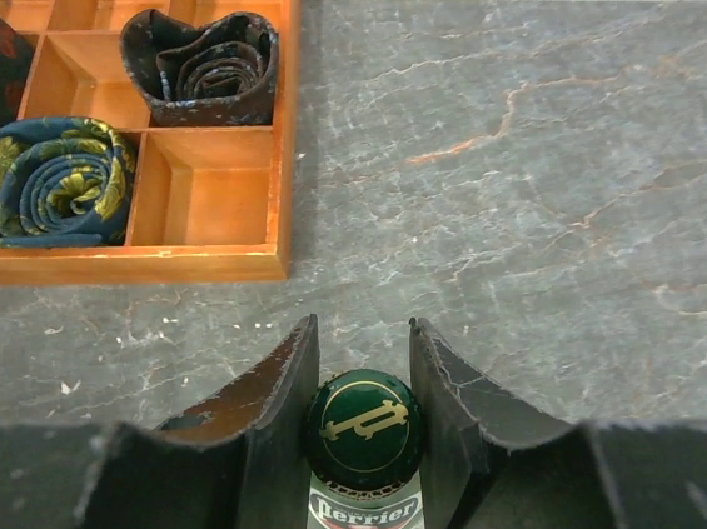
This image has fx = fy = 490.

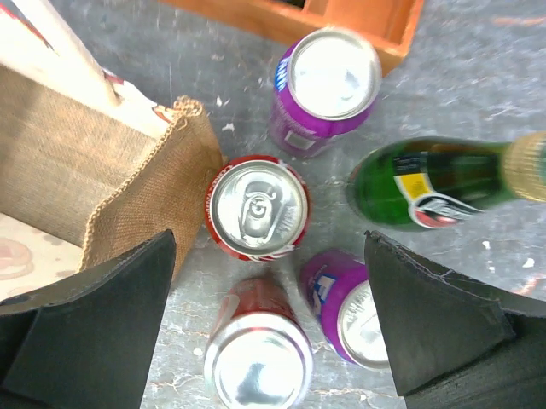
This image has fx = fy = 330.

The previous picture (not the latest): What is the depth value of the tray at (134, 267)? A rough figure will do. 30 centimeters.
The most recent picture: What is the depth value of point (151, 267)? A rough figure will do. 12 centimeters.
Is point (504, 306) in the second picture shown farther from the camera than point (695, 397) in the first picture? No.
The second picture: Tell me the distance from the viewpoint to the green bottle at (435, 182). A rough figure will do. 18 centimeters.
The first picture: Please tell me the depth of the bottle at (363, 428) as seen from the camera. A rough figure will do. 11 centimeters.
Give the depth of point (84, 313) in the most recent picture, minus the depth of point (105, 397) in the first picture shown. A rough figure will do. -23 centimeters.
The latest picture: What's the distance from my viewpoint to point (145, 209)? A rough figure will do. 18 centimeters.
